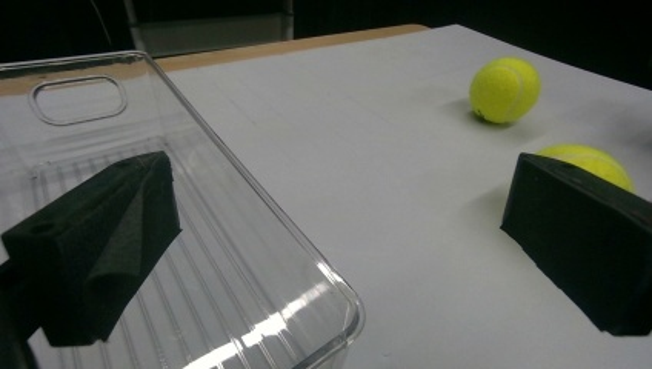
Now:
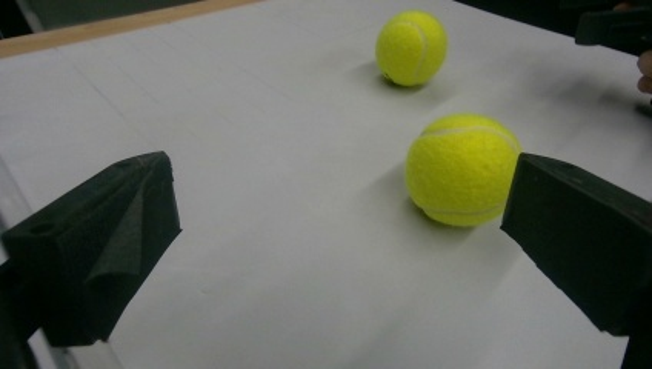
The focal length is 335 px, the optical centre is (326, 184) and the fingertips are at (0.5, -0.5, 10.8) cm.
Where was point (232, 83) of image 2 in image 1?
[340, 107]
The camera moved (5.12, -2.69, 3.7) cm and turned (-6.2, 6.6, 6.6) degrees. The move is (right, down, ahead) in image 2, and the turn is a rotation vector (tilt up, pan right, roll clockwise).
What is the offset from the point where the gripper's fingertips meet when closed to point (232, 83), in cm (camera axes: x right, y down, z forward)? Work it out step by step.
Same point in image 1: (340, 107)
Lens distortion: small
Corrected for the turn = (340, 107) rotated by (6.2, -6.6, -6.6) degrees = (290, 69)
Parallax in x = 290 - 232 = 58 px
Pixels from centre = 290 - 326 = -36 px
Depth = (focal length · move right - pixels from centre · move ahead) / parallax = (335 · 5.12 - (-36) · 3.7) / 58 = (1715.2 - (-133.2)) / 58 = 1848.4 / 58 = 31.9 cm
Right of the camera = (x - centre x) · depth / focal length = (232 - 326) · 31.9 / 335 = -9.0 cm
Down from the camera = (y - centre y) · depth / focal length = (83 - 184) · 31.9 / 335 = -9.6 cm
Offset = (right, down, depth) - fingertips = (-9.0, -9.6, 31.9) - (0.5, -0.5, 10.8) = (-9.5, -9.1, 21.1) cm
Between the fingers? no
